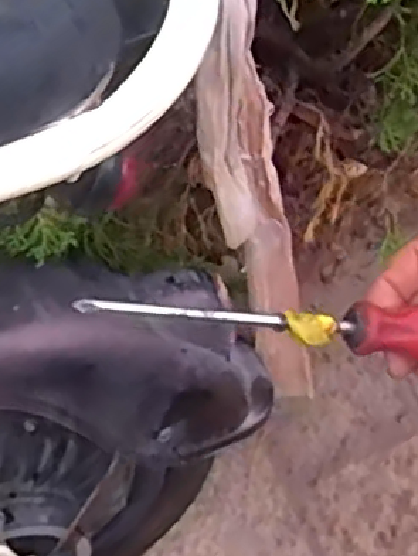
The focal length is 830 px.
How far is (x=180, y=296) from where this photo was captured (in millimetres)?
544

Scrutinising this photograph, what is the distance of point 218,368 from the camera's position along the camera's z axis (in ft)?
1.879

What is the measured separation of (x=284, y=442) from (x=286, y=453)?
1.1 centimetres

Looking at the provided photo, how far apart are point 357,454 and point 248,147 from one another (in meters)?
0.441

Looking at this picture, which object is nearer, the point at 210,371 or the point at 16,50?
the point at 16,50

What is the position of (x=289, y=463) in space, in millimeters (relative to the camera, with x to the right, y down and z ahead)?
(81, 185, 830)

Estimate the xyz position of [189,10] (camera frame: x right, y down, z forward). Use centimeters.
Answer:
(-0.9, -11.9, 36.4)

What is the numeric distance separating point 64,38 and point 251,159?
0.191 m

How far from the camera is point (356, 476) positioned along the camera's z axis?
827mm

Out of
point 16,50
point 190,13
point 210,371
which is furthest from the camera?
point 210,371

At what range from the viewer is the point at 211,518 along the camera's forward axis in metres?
0.807

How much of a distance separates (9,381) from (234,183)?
0.174 meters

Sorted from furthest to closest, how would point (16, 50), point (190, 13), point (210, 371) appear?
point (210, 371), point (190, 13), point (16, 50)

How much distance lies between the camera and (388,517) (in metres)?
0.797

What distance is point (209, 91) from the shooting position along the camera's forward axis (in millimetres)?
407

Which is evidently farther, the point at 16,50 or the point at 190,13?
the point at 190,13

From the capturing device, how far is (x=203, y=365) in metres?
0.558

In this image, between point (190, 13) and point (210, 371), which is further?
point (210, 371)

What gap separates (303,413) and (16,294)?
420 millimetres

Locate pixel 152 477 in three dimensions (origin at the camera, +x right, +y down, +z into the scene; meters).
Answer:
(-0.045, 0.162, 0.685)

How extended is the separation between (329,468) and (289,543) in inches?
3.27

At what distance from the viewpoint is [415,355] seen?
15.04 inches

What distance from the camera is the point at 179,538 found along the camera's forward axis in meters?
0.801
